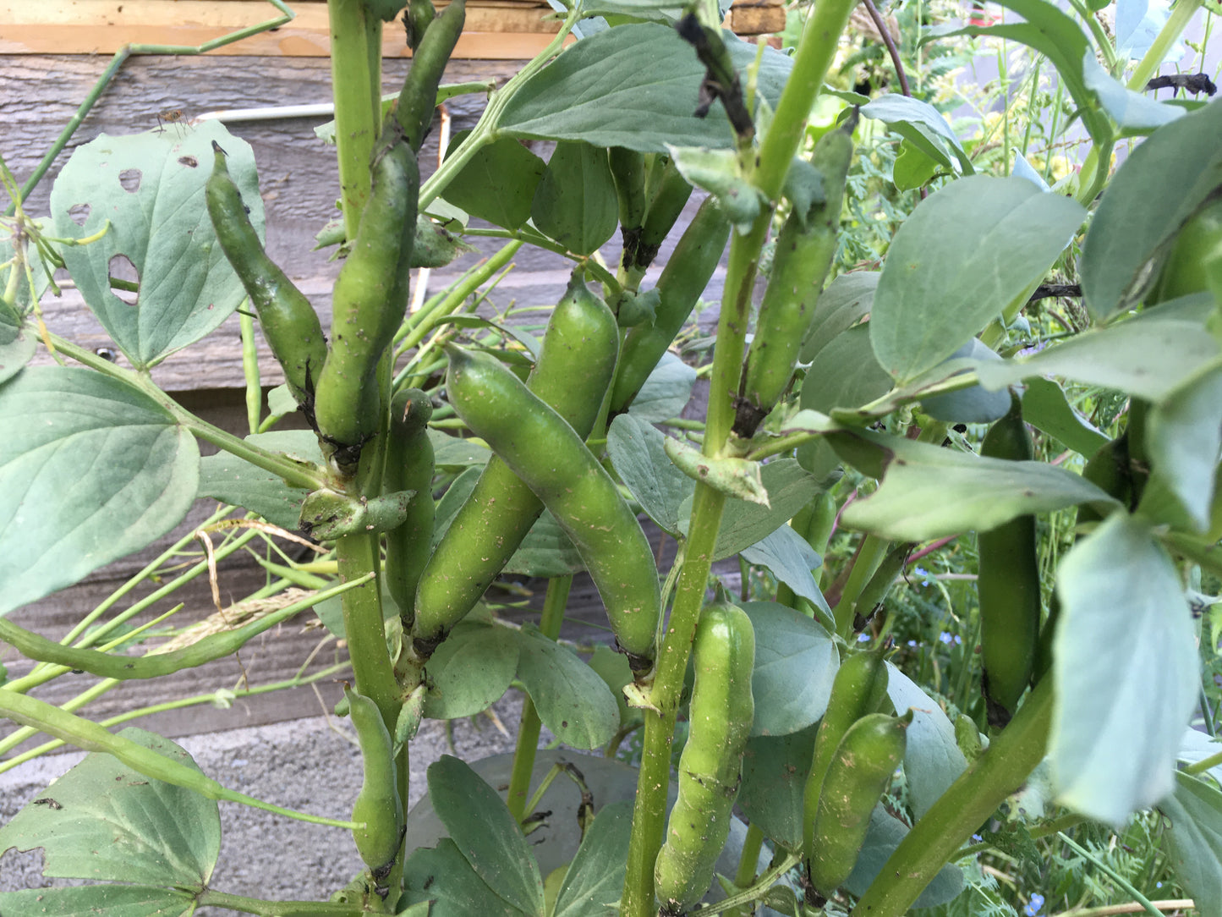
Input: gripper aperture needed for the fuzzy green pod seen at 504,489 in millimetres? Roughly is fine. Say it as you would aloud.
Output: nineteen millimetres
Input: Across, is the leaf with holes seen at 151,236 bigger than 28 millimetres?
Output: yes
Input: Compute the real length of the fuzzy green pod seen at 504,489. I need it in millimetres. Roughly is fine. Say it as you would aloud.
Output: one hundred seventeen millimetres
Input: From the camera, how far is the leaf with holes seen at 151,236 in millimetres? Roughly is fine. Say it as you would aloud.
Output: three hundred fourteen millimetres
